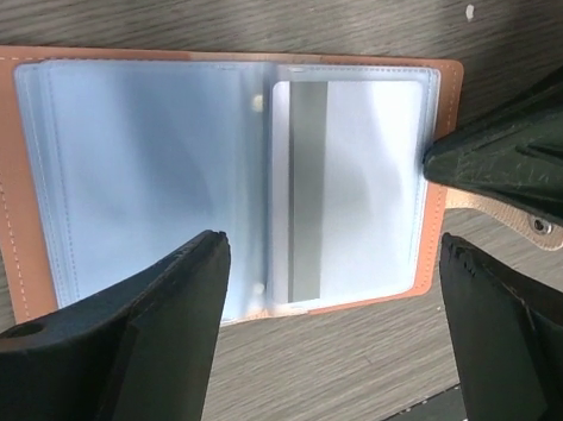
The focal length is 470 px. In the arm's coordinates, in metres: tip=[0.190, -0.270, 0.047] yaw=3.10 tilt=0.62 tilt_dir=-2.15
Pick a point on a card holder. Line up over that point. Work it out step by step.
Card holder: at (291, 154)
Where the gripper would land: (307, 210)
Gap right in the image ≈ -0.006 m
Gap up in the image ≈ 0.023 m
Image right, in the arm's axes = (cos(yaw), sin(yaw)) = (cos(3.10), sin(3.10)) = (-0.999, 0.042)
Image up, in the arm's axes = (-sin(yaw), cos(yaw)) = (-0.042, -0.999)
Move = gap right * image right + gap up * image up = -0.006 * (-0.999, 0.042) + 0.023 * (-0.042, -0.999) = (0.005, -0.023) m
Target = tip + move = (0.190, -0.270) + (0.005, -0.023) = (0.195, -0.293) m
Length of the move = sqrt(0.005^2 + (-0.023)^2) = 0.024 m
Lined up to begin with (within 0.02 m)? 0.024 >= 0.02, so no
